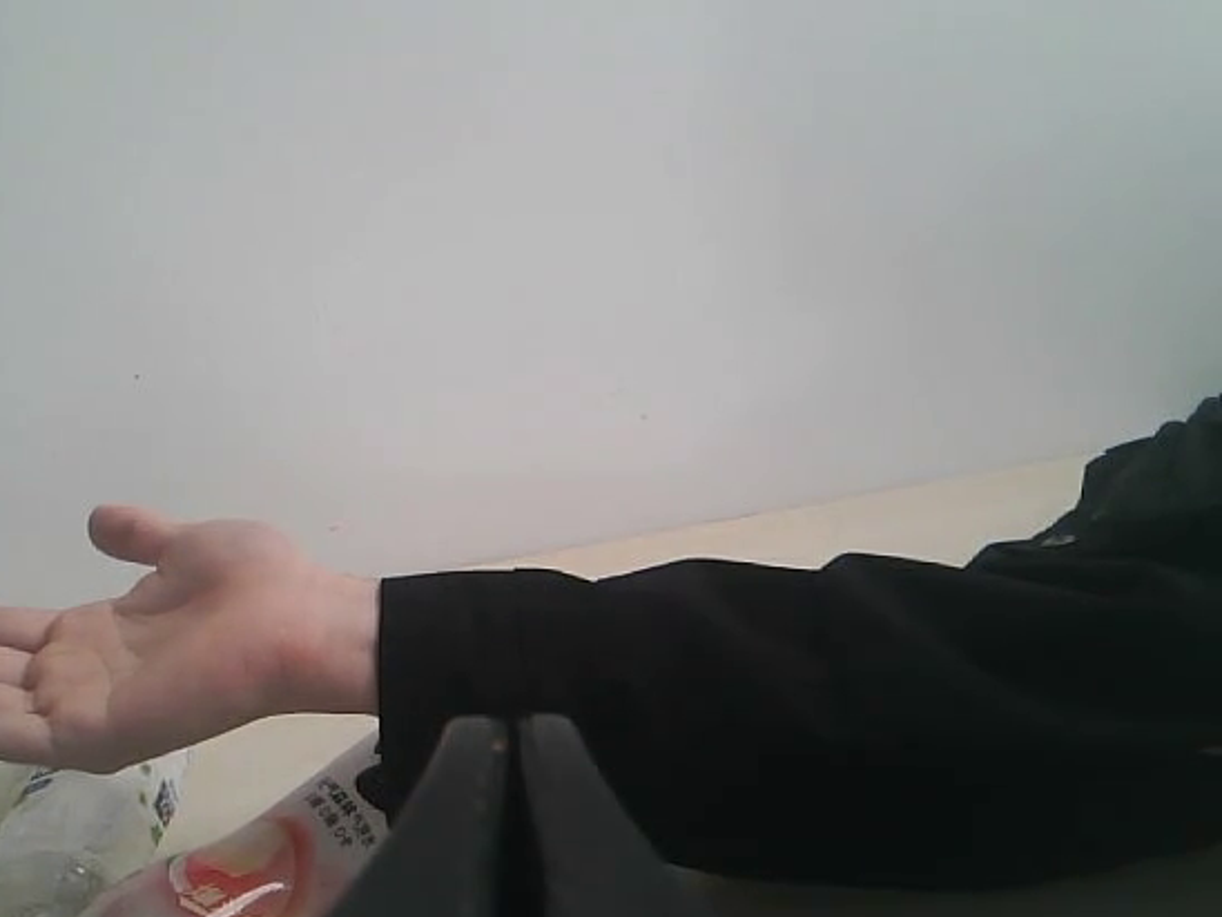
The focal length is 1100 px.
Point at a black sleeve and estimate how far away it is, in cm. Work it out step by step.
Position in the image: (861, 719)
Endpoints: (799, 572), (802, 878)
Span in pixels = √((802 − 799)² + (878 − 572)²) = 306 px
Real span ≈ 8.5 cm
Depth = focal length × real span ÷ span in pixels = 1100 × 8.5 ÷ 306 = 30.6 cm
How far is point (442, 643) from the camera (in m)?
0.309
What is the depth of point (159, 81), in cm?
56.2
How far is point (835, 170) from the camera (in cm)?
61.2
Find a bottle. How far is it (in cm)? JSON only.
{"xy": [79, 831], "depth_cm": 40.7}
